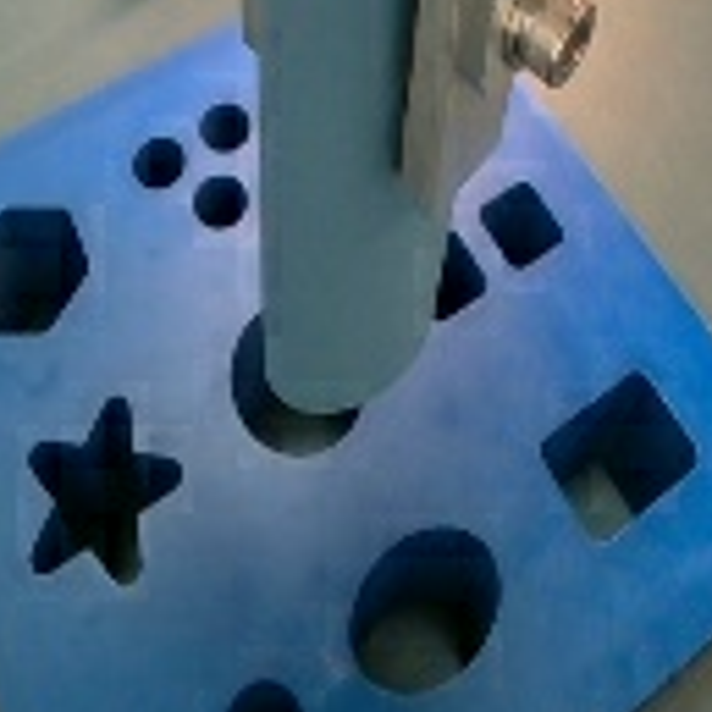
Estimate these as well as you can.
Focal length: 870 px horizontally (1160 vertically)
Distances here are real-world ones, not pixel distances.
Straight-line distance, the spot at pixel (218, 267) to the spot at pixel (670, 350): 148 mm.
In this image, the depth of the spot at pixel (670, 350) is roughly 283 mm.
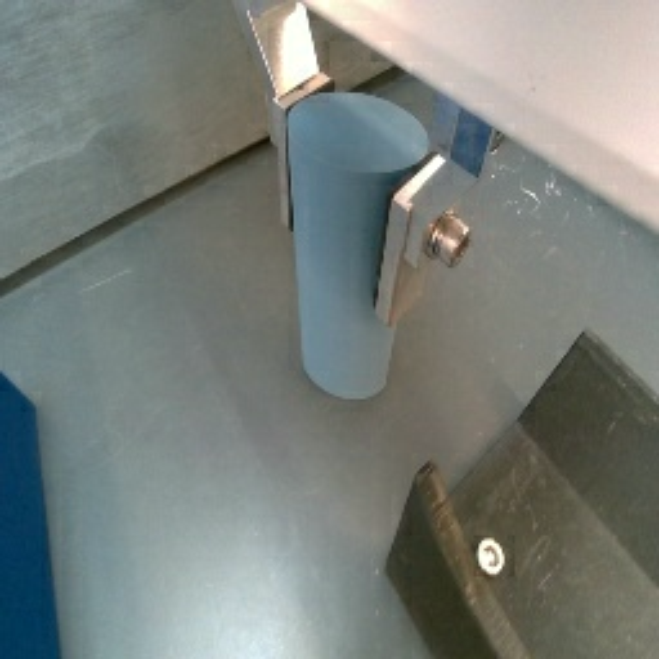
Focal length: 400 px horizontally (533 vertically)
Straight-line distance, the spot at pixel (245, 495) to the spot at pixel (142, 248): 137 mm.
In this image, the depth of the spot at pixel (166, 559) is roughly 163 mm.
